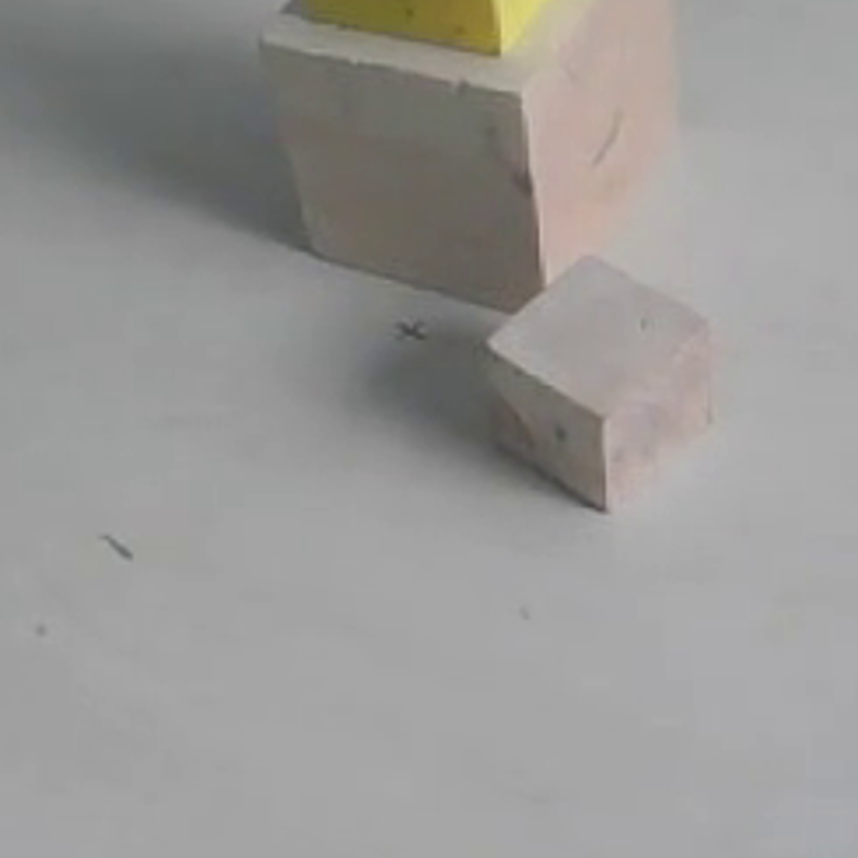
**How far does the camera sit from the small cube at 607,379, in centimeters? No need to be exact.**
42cm.

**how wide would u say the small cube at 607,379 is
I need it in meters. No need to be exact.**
0.05m or so.

